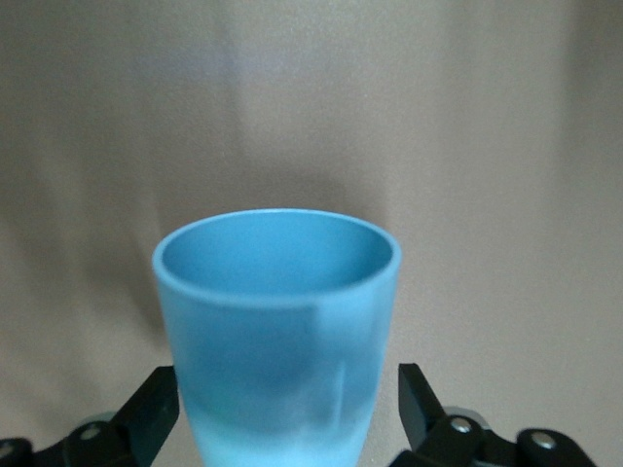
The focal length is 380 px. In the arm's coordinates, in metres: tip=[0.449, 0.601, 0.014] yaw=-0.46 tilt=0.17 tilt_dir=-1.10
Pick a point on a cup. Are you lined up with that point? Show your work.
Cup: at (277, 331)
Spot straight below the gripper: (289, 372)
Error right in the image ≈ -0.007 m
Error up in the image ≈ 0.046 m
Image right, in the arm's axes = (cos(yaw), sin(yaw)) = (cos(-0.46), sin(-0.46)) = (0.896, -0.444)
Image up, in the arm's axes = (-sin(yaw), cos(yaw)) = (0.444, 0.896)
Move = error right * image right + error up * image up = -0.007 * (0.896, -0.444) + 0.046 * (0.444, 0.896) = (0.014, 0.044) m
New position = tip + move = (0.449, 0.601) + (0.014, 0.044) = (0.463, 0.645) m
Length of the move = sqrt(0.014^2 + 0.044^2) = 0.046 m
Lined up (within 0.02 m)? 0.046 >= 0.02, so no
